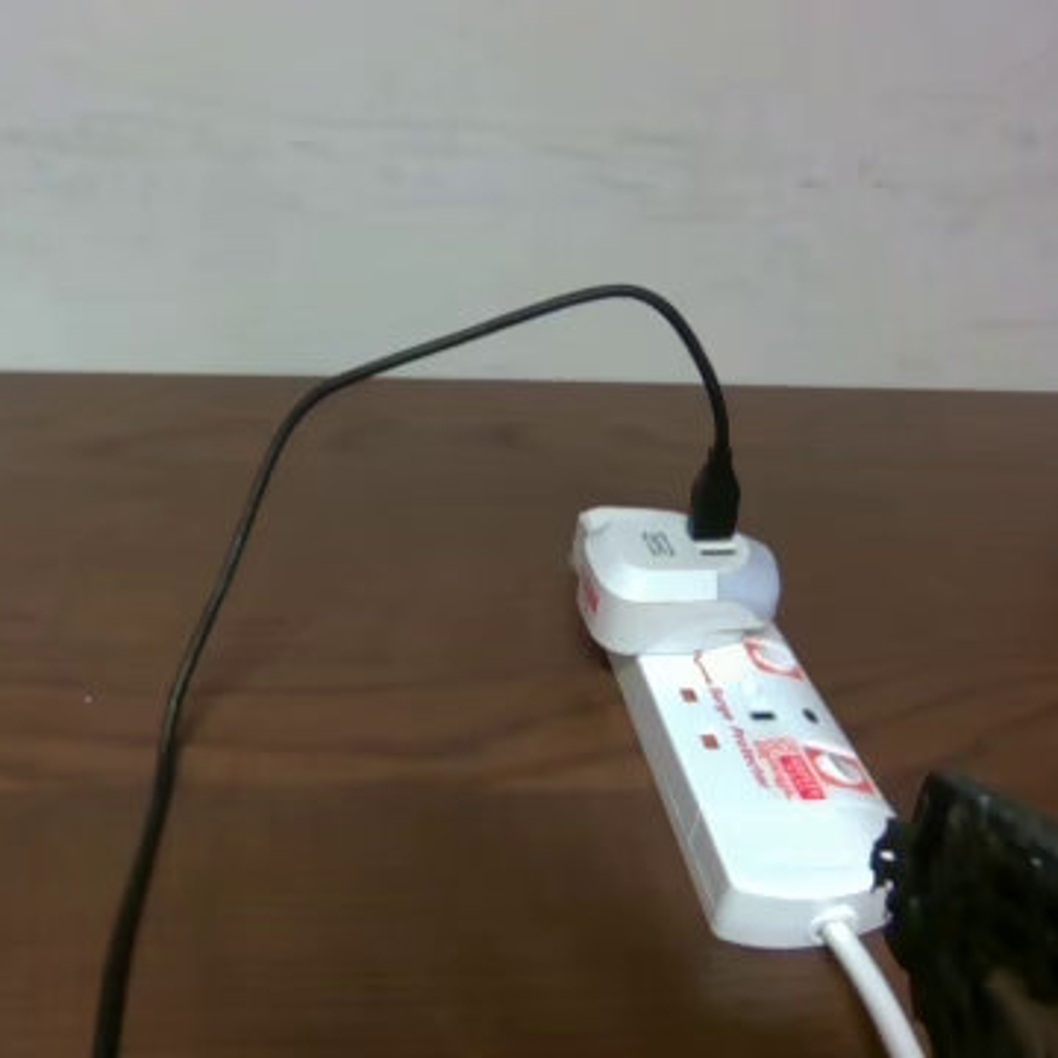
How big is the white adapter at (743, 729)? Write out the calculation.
Real size ≈ 15.0 cm
Edge pixels: (654, 513), (824, 923)
Size in pixels = √((824 - 654)² + (923 - 513)²) = 444 px
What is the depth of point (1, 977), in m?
0.260
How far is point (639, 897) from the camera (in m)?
0.287
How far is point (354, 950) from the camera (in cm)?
26.9
